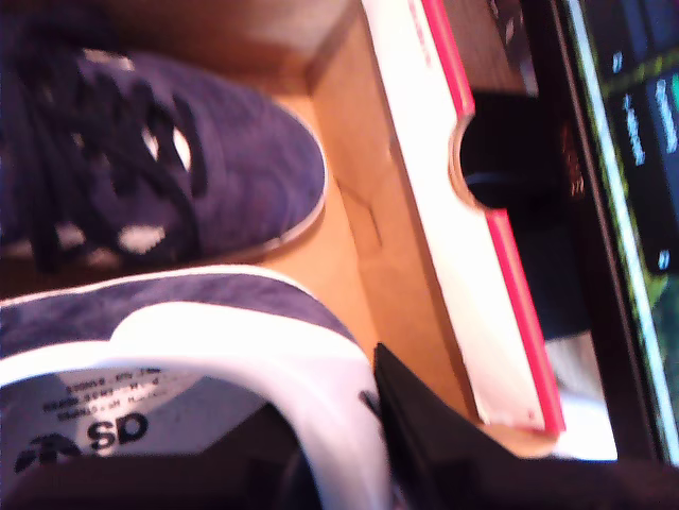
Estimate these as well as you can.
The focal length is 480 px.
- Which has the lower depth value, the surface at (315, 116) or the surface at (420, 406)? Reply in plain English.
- Should be the surface at (420, 406).
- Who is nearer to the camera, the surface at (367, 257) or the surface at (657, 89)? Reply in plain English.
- The surface at (657, 89), it seems.
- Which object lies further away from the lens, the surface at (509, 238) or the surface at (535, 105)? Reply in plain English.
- The surface at (535, 105) is further away.
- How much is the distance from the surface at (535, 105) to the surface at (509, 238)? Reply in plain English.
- The distance is about 0.086m.
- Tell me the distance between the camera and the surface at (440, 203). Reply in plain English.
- Depth: 0.213m.
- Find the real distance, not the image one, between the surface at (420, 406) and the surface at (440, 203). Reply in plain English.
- I get 0.133m.
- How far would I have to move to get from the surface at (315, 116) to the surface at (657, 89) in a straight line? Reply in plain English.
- About 0.187m apart.
